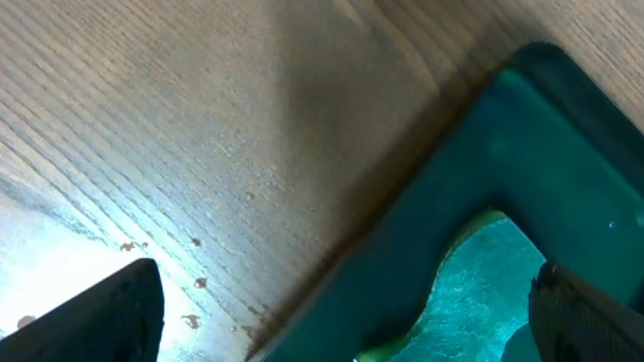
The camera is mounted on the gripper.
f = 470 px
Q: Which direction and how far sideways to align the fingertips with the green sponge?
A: 0.065 m to the right
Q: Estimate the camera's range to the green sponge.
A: 0.251 m
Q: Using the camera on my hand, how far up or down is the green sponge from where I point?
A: 0.144 m down
